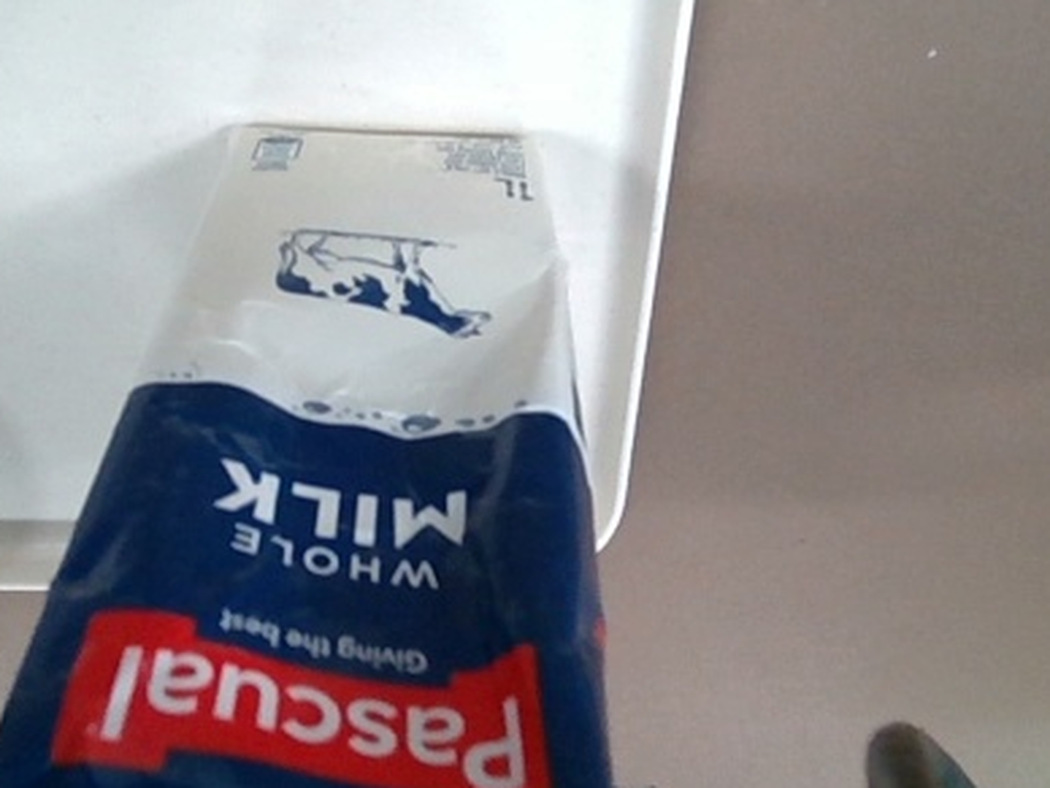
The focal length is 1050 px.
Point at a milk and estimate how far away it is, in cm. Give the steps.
Location: (336, 591)
Opposite edges: (47, 603), (599, 603)
Size in pixels = 599 - 47 = 552 px
Physical size ~ 7.2 cm
Depth = focal length * physical size / size in pixels = 1050 * 7.2 / 552 = 13.7 cm
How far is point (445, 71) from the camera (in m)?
0.25
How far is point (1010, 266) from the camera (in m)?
0.28
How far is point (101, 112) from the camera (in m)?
0.26
